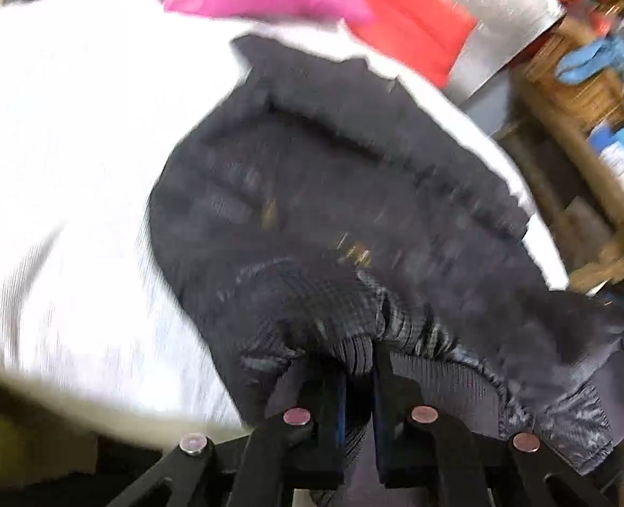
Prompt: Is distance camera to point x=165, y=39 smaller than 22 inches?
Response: Yes

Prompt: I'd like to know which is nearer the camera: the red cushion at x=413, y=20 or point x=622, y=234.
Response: Point x=622, y=234

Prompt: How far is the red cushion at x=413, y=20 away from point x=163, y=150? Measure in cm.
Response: 94.9 centimeters

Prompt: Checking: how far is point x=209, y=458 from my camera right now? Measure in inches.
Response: 2.4 inches

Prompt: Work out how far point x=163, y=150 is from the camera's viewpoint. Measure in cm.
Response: 22.4 centimeters

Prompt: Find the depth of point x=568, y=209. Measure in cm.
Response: 91.0 centimeters

